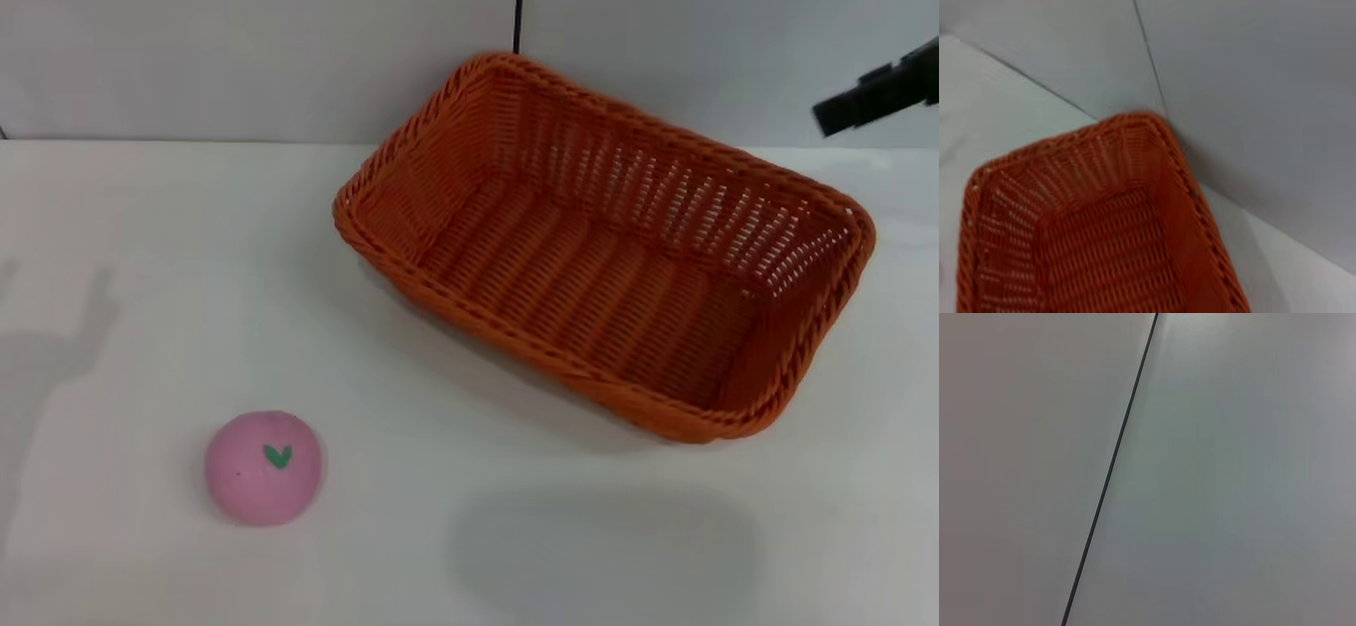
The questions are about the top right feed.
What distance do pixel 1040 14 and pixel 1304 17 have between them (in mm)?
306

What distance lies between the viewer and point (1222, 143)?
0.349 m

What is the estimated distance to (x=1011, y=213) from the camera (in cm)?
42.2

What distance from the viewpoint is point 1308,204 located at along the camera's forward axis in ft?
1.067

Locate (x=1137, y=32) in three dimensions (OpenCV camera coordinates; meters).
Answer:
(-0.012, -0.099, 0.315)

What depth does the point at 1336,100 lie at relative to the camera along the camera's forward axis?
0.723 feet

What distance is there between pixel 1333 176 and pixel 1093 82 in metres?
0.286

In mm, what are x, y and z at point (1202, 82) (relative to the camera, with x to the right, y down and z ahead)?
(39, -57, 301)

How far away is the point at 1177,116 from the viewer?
37.1 centimetres

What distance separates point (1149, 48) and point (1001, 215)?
9.11 inches

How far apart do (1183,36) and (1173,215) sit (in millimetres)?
179

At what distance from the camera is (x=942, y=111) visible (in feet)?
2.132

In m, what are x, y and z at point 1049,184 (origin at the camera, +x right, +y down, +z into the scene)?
(-0.110, 0.030, 0.427)

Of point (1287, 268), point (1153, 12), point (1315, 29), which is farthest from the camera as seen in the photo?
point (1287, 268)

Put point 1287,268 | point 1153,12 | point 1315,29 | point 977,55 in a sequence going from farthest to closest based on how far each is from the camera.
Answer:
1. point 977,55
2. point 1287,268
3. point 1153,12
4. point 1315,29

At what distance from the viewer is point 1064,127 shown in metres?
0.559

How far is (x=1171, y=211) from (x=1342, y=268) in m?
0.165

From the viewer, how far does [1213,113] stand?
0.322m

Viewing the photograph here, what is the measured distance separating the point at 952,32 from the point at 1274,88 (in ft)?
2.445

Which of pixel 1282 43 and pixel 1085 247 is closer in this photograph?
pixel 1282 43

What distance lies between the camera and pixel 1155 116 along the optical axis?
0.393 metres

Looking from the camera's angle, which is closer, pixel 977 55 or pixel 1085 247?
pixel 1085 247

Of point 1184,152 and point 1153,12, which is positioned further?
point 1184,152
